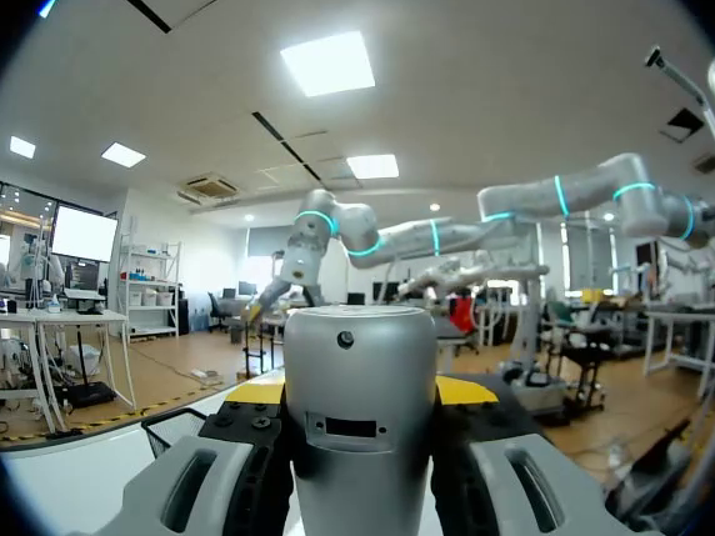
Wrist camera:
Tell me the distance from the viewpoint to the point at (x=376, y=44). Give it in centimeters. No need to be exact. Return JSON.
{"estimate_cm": 135}
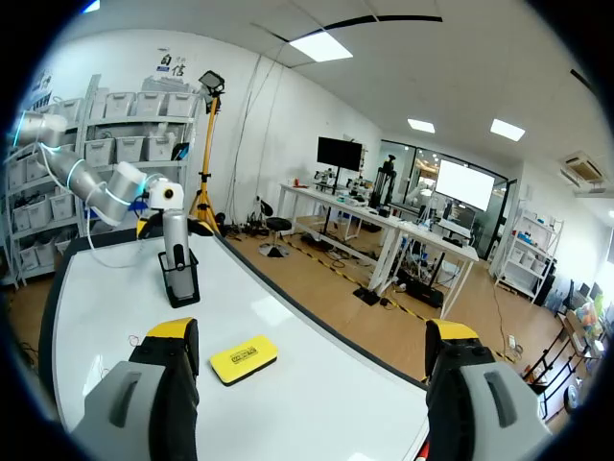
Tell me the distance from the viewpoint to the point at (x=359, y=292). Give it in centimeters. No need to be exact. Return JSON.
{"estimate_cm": 191}
